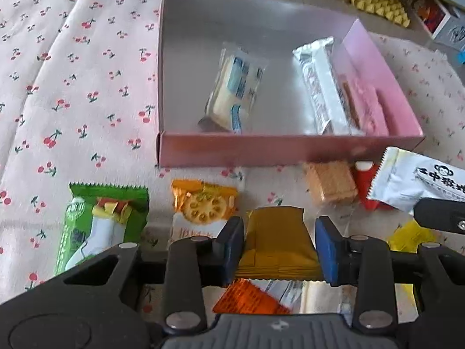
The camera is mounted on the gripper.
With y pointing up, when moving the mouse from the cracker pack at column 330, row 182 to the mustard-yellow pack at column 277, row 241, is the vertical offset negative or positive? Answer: Negative.
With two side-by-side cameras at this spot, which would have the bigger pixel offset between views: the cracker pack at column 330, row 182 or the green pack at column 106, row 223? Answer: The green pack.
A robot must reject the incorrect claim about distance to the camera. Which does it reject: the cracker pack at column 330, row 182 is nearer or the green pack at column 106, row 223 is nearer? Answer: The cracker pack is nearer.
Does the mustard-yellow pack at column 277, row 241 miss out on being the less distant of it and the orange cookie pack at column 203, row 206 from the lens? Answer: No.
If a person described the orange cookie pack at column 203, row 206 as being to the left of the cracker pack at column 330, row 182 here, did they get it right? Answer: Yes.
